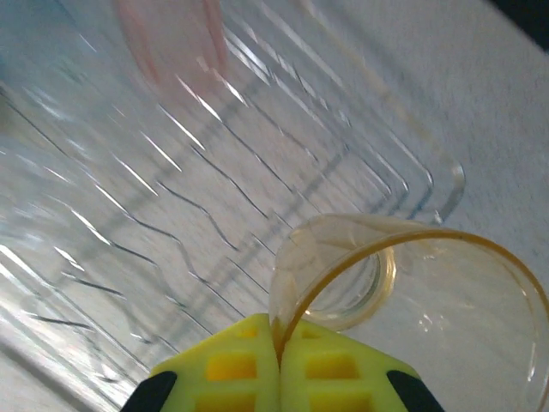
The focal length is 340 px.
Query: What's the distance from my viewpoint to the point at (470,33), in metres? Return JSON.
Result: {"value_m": 0.406}
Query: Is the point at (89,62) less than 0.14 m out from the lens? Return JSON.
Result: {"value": false}
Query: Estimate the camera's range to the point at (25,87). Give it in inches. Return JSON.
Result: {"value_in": 12.3}
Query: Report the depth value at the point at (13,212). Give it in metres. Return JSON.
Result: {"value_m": 0.302}
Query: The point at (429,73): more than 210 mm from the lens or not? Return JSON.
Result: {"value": true}
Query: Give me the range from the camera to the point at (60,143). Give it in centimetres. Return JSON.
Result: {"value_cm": 31.4}
